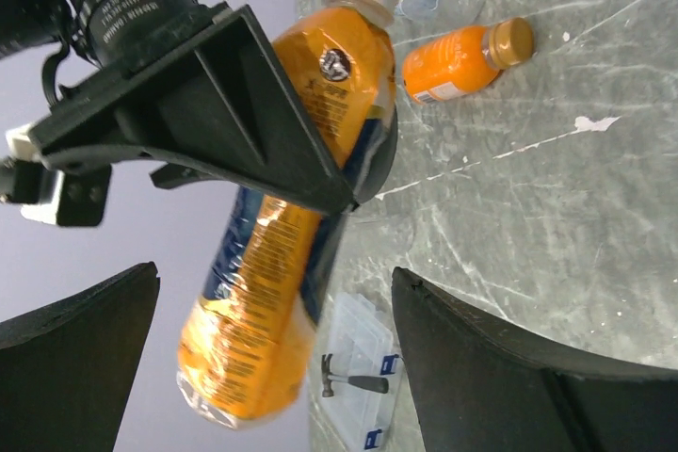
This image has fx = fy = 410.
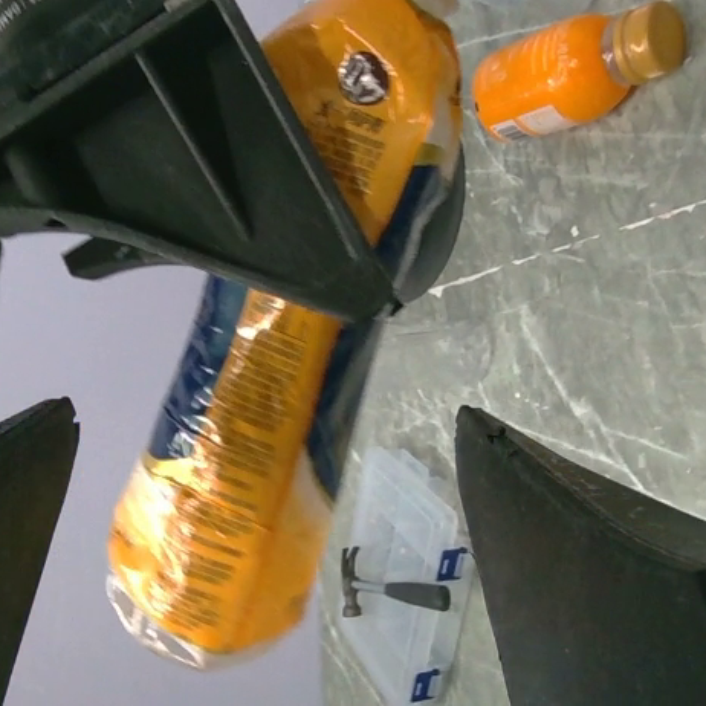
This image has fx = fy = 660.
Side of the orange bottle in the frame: right.
